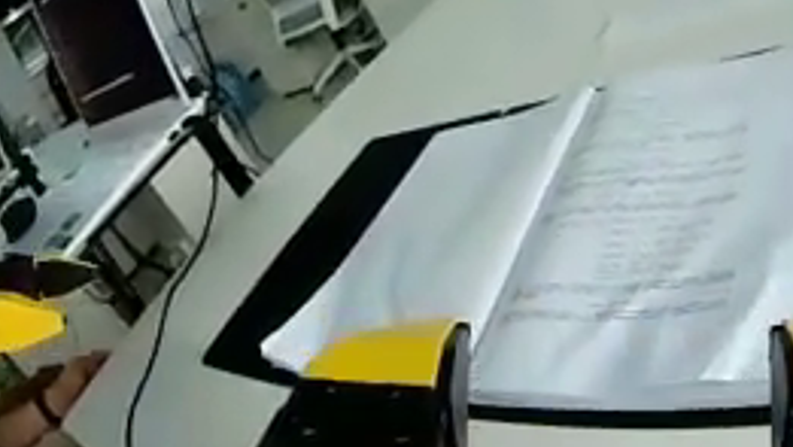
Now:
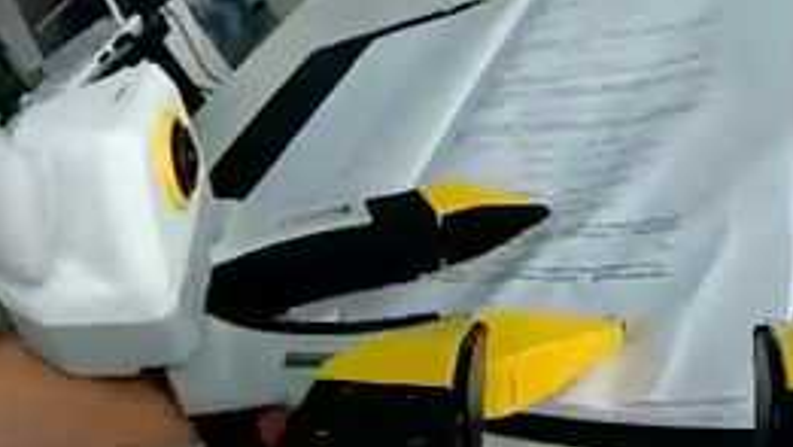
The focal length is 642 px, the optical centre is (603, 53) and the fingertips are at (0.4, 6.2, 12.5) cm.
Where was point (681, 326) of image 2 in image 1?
[742, 339]
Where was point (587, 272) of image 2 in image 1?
[668, 310]
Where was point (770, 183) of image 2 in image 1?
out of view
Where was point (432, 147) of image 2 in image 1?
[526, 226]
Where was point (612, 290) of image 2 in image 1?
[688, 320]
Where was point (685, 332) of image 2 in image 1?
[744, 342]
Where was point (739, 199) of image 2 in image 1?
[777, 256]
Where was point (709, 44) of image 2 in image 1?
[743, 147]
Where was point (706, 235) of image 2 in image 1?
[754, 279]
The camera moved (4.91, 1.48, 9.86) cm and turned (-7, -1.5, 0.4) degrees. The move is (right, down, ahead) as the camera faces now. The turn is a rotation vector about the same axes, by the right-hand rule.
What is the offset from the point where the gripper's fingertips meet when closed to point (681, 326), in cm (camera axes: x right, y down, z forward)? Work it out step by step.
Same point in image 1: (742, 339)
Lens distortion: too large to triangulate
Estimated depth: about 17.5 cm
Right of the camera: about 2.3 cm
Down from the camera: about 8.0 cm
Offset = (right, down, depth) - fingertips = (2.3, 8.0, 17.5) - (0.4, 6.2, 12.5) = (1.9, 1.8, 5.0) cm
Between the fingers? no
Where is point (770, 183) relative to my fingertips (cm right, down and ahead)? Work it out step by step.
Same point in image 1: out of view, so can't triangulate
Estimated depth: about 21.1 cm
Right of the camera: about 5.7 cm
Down from the camera: about 4.4 cm
Offset = (right, down, depth) - fingertips = (5.7, 4.4, 21.1) - (0.4, 6.2, 12.5) = (5.3, -1.8, 8.6) cm
Between the fingers? no
